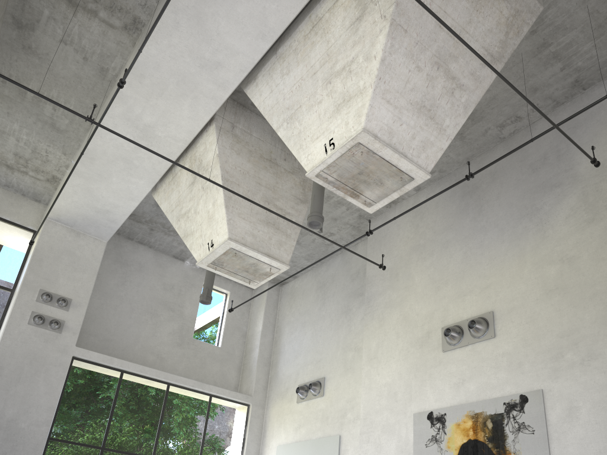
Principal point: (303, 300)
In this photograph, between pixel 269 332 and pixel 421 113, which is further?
pixel 269 332

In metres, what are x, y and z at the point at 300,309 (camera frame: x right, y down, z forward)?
(-0.07, 0.26, 14.05)

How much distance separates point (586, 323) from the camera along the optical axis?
7.05 m

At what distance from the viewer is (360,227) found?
12326 mm

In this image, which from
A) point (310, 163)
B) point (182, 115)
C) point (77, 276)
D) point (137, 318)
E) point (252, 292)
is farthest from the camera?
point (252, 292)

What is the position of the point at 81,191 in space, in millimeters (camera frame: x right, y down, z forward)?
(-4586, -2249, 10755)

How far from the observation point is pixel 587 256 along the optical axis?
7365 mm

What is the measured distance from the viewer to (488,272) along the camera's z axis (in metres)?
8.72

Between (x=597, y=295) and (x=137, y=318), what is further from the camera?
(x=137, y=318)

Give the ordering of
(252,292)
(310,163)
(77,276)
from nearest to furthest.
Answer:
(310,163)
(77,276)
(252,292)

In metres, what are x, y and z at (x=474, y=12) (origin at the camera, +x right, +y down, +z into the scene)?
(2.03, -3.42, 6.19)

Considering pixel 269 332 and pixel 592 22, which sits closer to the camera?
pixel 592 22

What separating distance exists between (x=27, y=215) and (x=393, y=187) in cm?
948

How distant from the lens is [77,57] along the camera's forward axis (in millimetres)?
8673

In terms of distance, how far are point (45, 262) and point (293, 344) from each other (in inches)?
245

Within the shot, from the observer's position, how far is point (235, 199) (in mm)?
8493

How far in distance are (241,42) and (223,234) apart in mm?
2787

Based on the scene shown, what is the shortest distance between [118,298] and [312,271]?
5.08m

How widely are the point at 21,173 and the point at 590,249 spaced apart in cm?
1143

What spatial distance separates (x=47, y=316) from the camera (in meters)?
11.2

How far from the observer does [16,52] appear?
870 centimetres

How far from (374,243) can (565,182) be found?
14.3 feet

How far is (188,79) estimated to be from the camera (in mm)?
7935
